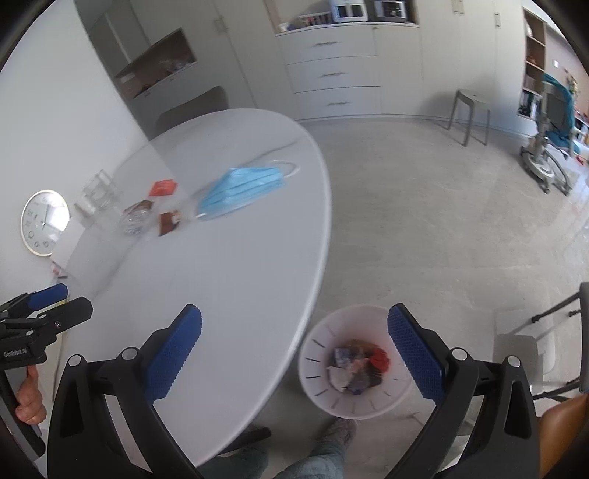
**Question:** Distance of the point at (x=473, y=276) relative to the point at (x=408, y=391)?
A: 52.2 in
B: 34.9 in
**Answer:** B

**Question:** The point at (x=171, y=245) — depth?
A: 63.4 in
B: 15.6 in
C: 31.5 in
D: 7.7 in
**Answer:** B

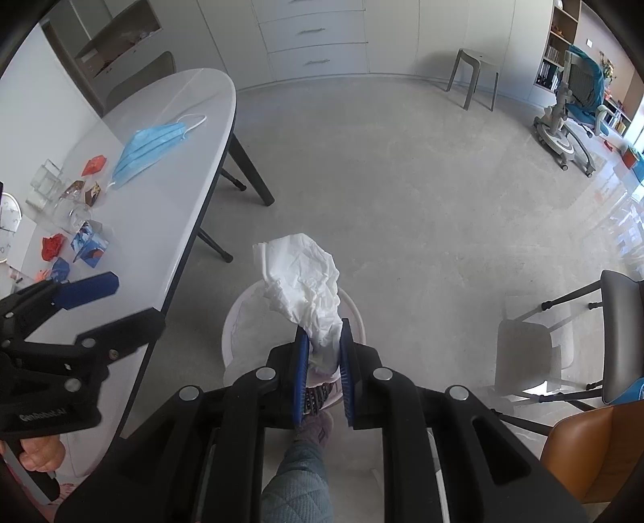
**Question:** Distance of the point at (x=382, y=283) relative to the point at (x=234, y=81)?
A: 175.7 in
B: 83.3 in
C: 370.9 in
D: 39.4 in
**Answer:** B

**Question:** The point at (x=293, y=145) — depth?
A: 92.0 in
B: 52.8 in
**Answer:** B

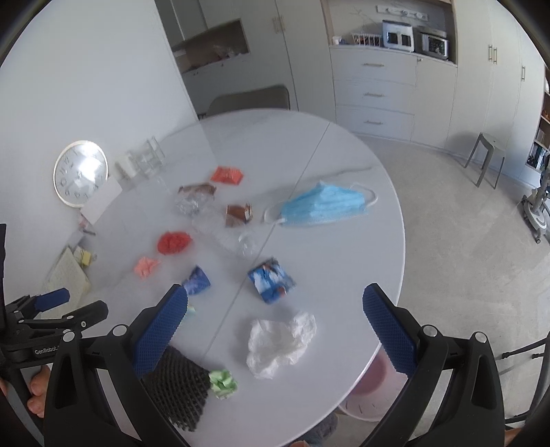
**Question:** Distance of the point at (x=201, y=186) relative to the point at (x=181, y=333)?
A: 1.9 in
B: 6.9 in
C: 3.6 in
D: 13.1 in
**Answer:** D

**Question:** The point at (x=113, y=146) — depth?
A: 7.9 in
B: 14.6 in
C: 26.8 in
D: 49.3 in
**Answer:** C

